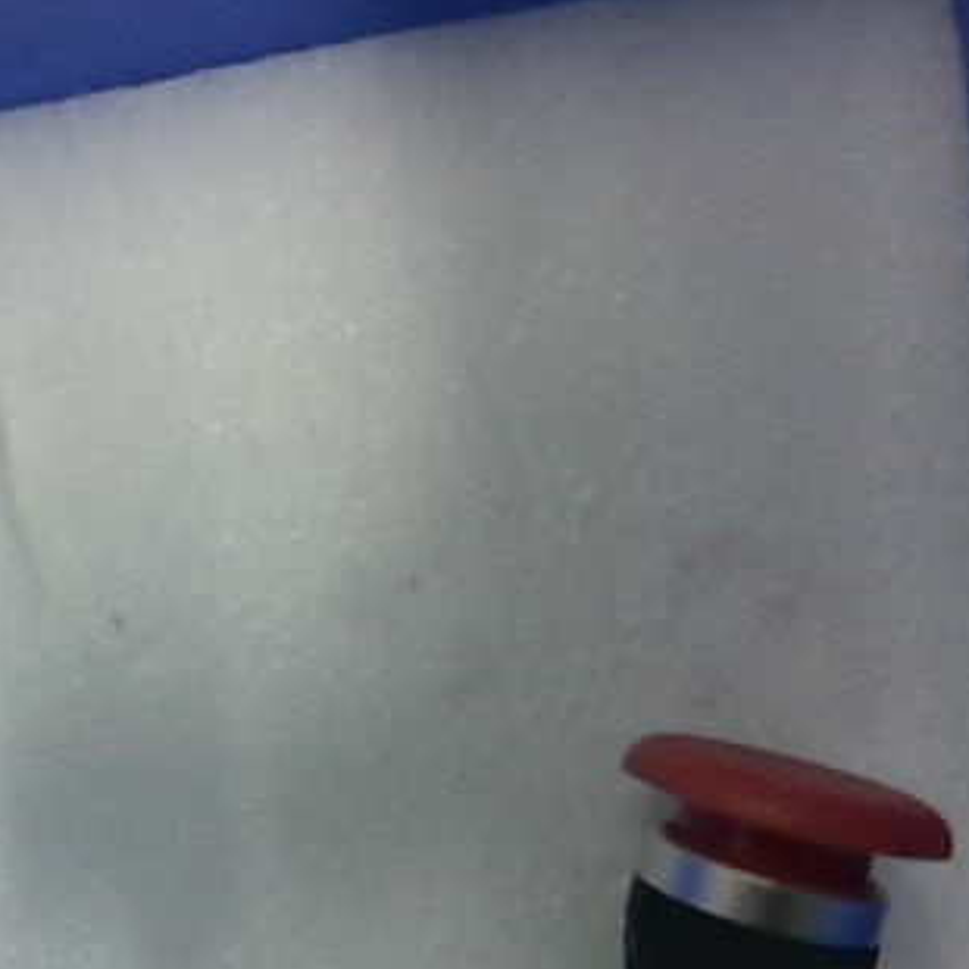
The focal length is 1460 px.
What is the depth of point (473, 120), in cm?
19.5
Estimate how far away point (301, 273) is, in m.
0.199
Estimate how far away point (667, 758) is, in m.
0.181
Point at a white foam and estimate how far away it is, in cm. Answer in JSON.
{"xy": [251, 464], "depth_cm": 20.3}
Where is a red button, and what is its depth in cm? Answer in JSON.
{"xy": [767, 814], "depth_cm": 16.9}
